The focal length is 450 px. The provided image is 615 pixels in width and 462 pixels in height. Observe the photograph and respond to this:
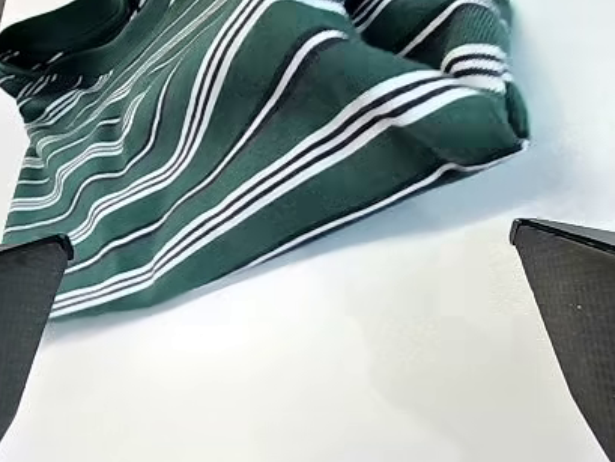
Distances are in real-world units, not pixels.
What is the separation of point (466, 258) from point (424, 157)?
0.028m

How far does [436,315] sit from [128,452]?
5.82 inches

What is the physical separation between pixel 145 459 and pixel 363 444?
0.342ft

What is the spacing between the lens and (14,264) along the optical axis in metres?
0.075

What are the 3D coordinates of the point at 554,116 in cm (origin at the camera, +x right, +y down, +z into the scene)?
(6.0, -2.8, 11.7)

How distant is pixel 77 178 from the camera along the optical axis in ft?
0.905

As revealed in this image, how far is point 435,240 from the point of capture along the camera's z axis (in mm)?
127

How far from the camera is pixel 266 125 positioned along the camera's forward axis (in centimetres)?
15.7

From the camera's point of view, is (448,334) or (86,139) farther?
(86,139)

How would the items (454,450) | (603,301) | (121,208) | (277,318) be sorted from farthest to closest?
(121,208) > (277,318) > (454,450) > (603,301)

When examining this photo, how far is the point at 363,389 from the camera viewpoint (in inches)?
5.15

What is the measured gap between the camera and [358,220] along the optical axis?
0.464 ft

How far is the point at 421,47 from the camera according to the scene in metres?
0.138

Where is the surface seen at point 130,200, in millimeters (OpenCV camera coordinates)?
(-92, -16, 227)

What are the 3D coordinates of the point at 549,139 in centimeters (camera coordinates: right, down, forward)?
(5.8, -2.2, 11.6)

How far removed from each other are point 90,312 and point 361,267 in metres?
0.161

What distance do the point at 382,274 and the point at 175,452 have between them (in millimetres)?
109

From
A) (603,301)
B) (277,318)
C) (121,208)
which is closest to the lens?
(603,301)

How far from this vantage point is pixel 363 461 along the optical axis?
0.126 meters

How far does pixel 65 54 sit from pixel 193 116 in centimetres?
22.2

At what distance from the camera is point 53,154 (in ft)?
1.021

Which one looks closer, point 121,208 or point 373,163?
point 373,163

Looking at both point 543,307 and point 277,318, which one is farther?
point 277,318
